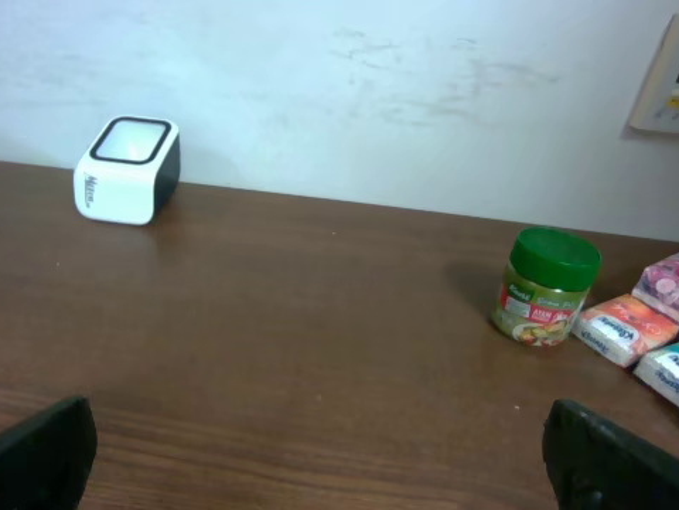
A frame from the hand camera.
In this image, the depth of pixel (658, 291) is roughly 42 cm.
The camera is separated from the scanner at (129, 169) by 48 cm.
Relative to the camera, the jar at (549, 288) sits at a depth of 37 cm.
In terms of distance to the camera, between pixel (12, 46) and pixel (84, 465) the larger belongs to pixel (12, 46).
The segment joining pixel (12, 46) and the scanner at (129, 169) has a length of 25 cm.
